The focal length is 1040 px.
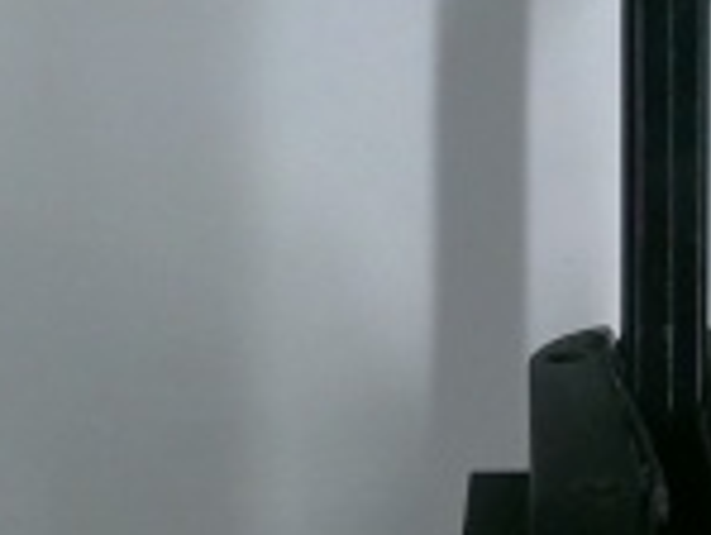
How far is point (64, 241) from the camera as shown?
0.182 metres

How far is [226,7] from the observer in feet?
0.596

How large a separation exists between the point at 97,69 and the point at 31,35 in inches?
0.42

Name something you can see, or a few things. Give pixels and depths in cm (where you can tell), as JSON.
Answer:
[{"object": "thin handle", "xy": [665, 97], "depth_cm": 9.3}, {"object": "white lid", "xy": [178, 269]}]

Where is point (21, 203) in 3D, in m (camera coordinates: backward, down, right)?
(-0.182, -0.010, -0.052)

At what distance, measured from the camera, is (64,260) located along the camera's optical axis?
18.2cm

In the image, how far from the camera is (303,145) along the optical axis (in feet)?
0.597

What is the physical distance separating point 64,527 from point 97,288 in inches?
1.58

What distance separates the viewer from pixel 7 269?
18.1 cm

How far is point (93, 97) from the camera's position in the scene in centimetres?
18.2

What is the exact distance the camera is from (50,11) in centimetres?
18.1

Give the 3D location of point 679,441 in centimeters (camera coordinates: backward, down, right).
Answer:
(-9.1, 1.6, 3.0)

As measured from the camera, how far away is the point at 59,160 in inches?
7.16
